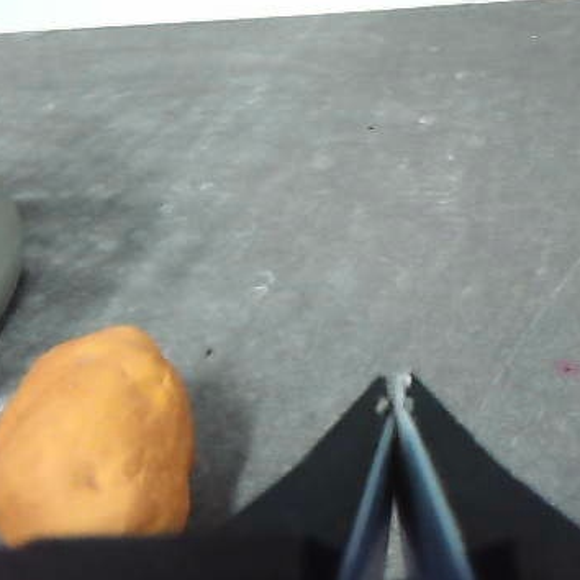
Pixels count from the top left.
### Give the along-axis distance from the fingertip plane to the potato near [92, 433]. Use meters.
About 0.075 m

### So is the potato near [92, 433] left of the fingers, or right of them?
Left

